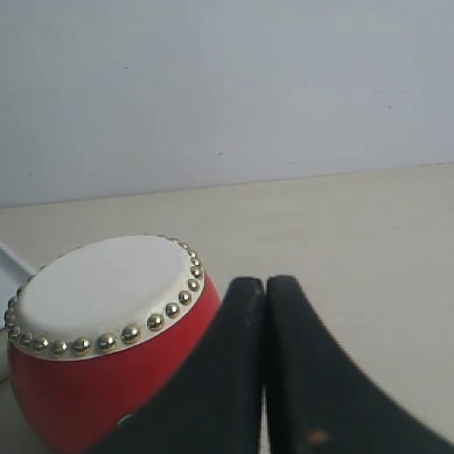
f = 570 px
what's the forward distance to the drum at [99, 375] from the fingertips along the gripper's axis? 152 millimetres.
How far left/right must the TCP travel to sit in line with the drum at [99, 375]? Left: 86 millimetres.
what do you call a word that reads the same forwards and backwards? it's called a palindrome.
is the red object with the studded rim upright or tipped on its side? it's standing upright with its white top facing up.
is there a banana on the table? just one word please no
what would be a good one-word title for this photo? drum
